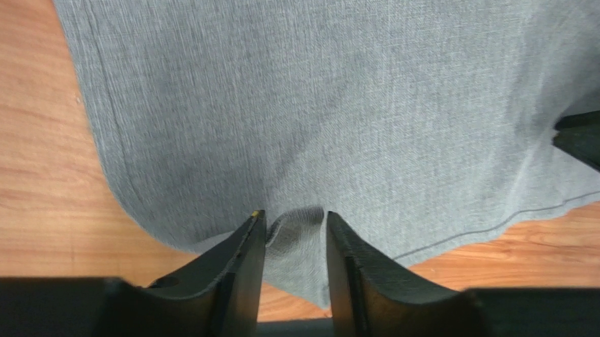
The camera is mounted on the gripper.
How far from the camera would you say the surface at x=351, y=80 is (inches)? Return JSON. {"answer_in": 7.8}
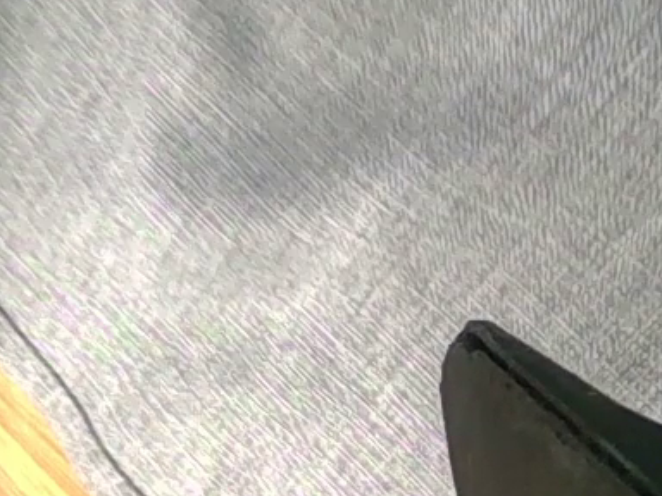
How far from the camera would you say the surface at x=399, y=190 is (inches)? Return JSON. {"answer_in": 8.5}
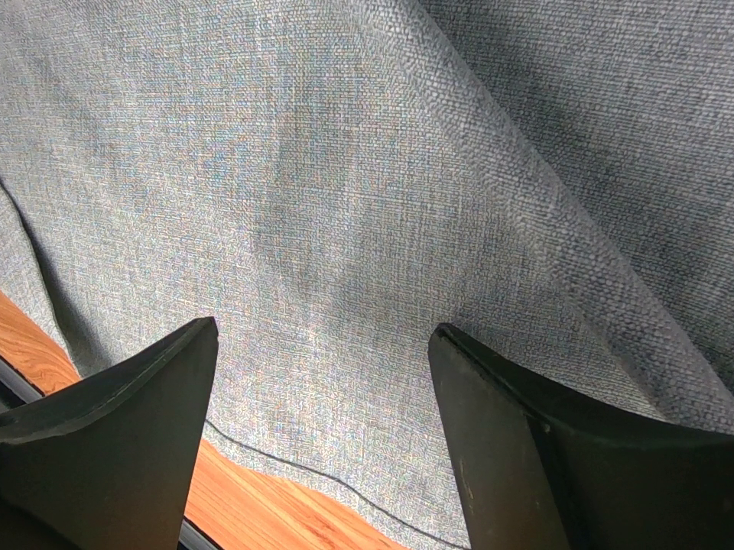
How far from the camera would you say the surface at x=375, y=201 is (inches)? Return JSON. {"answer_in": 5.9}
